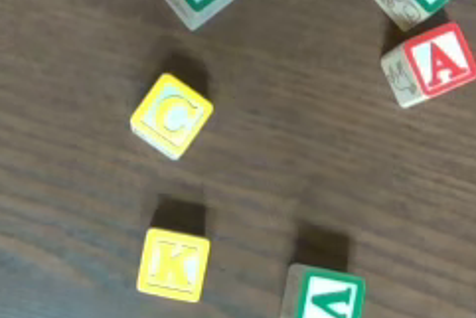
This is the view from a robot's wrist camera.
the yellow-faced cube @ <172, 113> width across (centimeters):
3.0
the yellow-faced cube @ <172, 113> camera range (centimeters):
30.4
